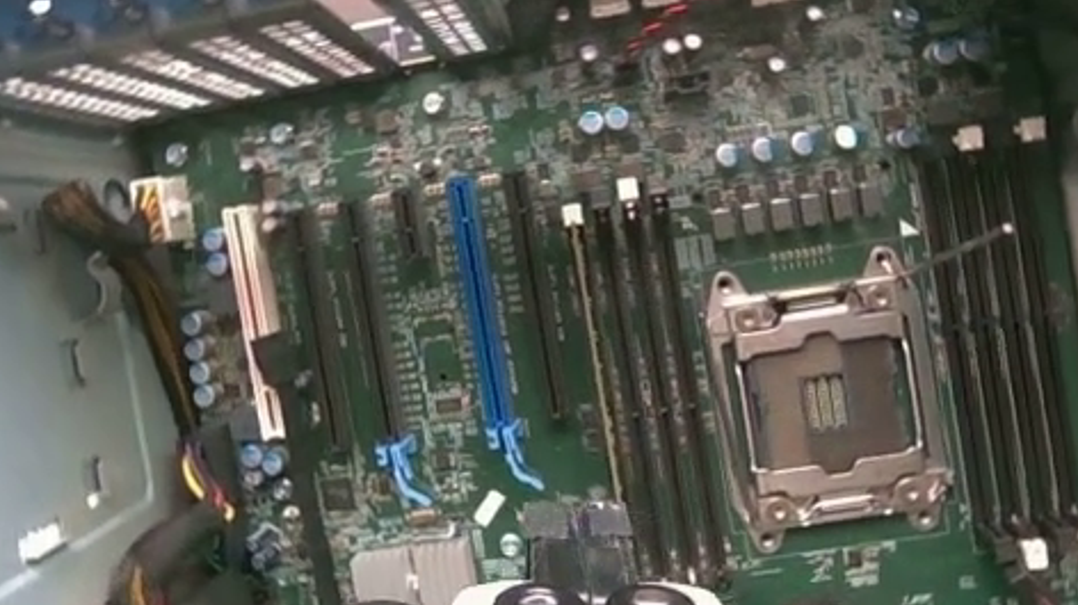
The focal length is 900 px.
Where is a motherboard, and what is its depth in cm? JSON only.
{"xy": [706, 281], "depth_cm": 32.5}
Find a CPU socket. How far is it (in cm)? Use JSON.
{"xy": [830, 425], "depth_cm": 32.0}
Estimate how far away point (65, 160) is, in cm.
30.0
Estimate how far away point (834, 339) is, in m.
0.319
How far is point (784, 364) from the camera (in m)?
0.321
